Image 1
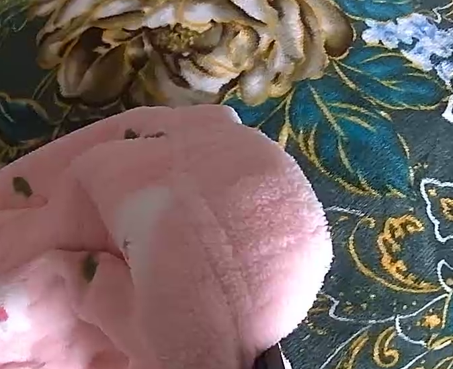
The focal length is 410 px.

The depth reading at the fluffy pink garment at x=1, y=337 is 196 millimeters.
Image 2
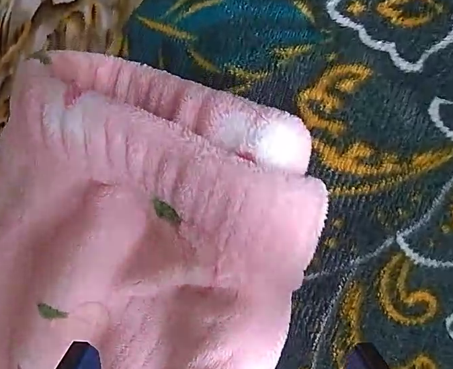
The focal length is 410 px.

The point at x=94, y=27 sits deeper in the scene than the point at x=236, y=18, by 52 millimeters.
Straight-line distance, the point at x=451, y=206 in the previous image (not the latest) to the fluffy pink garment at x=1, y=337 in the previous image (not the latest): 318 millimeters.
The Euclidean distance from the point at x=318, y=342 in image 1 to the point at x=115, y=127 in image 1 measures 193 millimeters.
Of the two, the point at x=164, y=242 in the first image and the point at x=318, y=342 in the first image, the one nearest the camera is the point at x=164, y=242 in the first image.
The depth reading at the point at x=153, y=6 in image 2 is 208 millimeters.
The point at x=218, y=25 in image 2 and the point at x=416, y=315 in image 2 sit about 156 millimeters from each other.
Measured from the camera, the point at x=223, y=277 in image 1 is 111 millimeters away.
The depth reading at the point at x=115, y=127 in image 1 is 255 millimeters.
